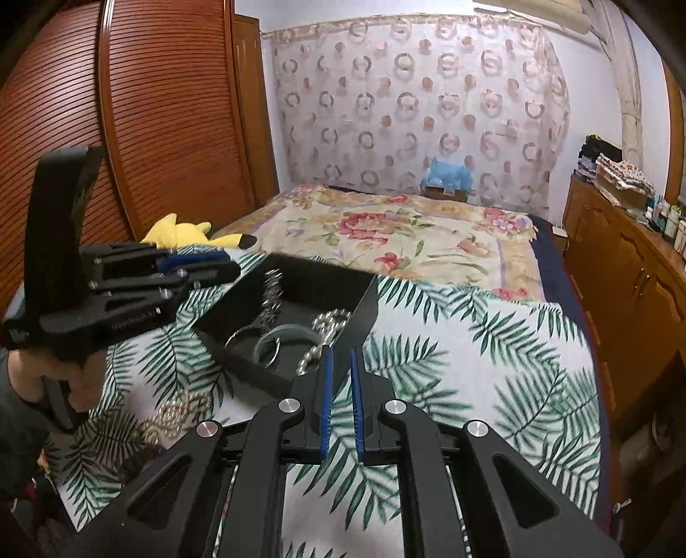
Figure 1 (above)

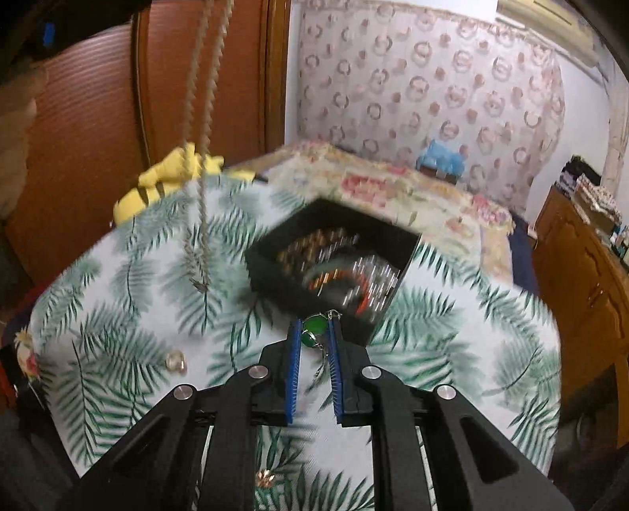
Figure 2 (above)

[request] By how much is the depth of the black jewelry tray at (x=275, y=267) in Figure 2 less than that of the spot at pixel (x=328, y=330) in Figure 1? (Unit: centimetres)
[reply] 5.3 centimetres
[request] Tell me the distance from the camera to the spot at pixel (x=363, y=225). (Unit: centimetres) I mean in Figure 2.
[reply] 27.1 centimetres
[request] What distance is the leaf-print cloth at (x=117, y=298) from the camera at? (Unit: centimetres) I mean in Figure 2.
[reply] 22.2 centimetres
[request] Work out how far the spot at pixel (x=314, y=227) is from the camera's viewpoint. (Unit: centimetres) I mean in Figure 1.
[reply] 113.5 centimetres
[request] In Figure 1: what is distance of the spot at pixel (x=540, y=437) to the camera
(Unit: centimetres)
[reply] 14.5 centimetres
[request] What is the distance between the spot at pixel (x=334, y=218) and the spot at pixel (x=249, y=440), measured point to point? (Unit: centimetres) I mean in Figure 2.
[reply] 25.9 centimetres
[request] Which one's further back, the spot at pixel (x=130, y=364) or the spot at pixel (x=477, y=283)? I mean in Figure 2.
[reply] The spot at pixel (x=477, y=283)
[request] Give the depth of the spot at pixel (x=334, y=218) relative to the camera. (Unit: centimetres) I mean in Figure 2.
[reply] 28.8 centimetres
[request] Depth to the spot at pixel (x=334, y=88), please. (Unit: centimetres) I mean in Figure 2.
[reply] 177.8 centimetres
